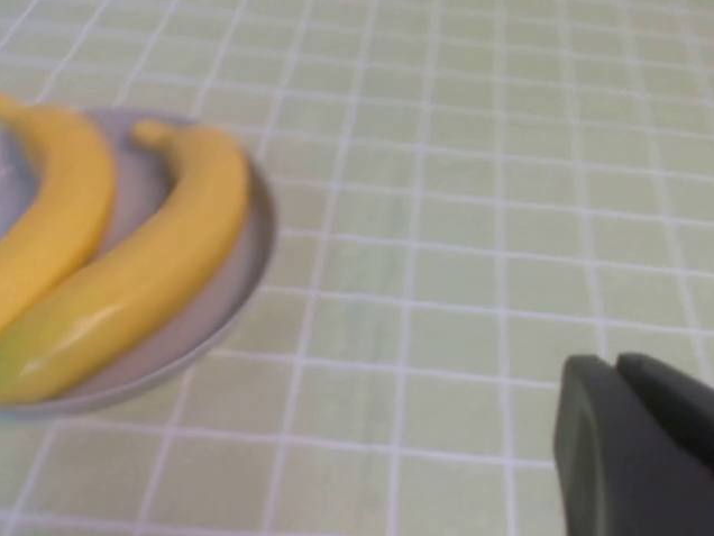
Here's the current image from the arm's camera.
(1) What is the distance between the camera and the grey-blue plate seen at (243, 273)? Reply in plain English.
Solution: 35.6 cm.
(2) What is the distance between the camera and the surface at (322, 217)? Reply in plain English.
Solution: 38.7 cm.
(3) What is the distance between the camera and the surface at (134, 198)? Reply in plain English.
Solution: 38.5 cm.
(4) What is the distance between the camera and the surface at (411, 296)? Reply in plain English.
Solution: 35.3 cm.
